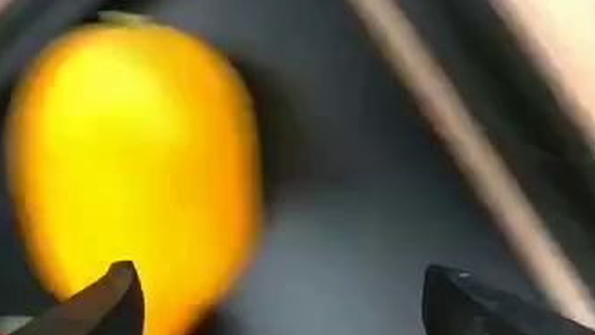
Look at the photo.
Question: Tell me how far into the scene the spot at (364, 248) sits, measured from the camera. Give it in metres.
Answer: 0.172 m

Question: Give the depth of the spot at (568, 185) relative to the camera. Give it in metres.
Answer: 0.142 m

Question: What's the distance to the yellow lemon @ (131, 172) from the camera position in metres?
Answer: 0.121 m

